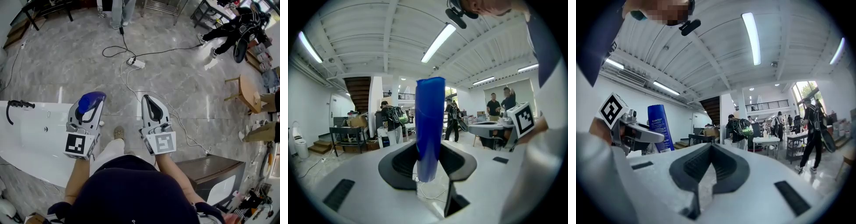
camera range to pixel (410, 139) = 2.24 metres.
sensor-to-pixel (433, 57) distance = 1.79 metres.
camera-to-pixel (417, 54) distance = 1.65 metres.
